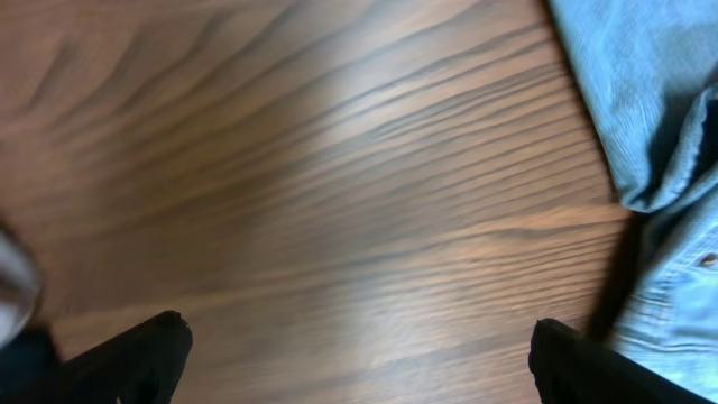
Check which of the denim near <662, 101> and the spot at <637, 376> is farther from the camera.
the denim near <662, 101>

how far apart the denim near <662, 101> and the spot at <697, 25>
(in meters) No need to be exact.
0.04 m

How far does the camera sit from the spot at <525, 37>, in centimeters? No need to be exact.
17 cm

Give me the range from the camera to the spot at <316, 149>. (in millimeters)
172 mm

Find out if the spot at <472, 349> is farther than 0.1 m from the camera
yes

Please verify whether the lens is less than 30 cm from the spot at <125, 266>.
yes

